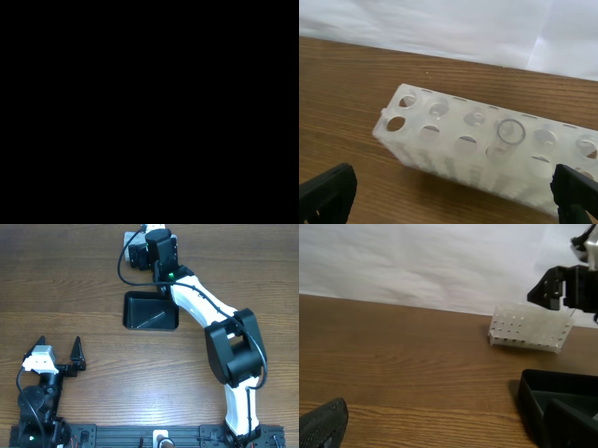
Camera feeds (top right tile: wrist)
Sideways distance, fingertips to the rack at (x=441, y=143)? Use a full sentence. Answer: The left/right gap between the gripper fingers and the rack at (x=441, y=143) measures 1.1 cm left.
Along the line the hand is pointing, how far ahead of the fingertips does the rack at (x=441, y=143) lie? Use a full sentence. Answer: To be level with the rack at (x=441, y=143), the gripper must still advance 6.0 cm.
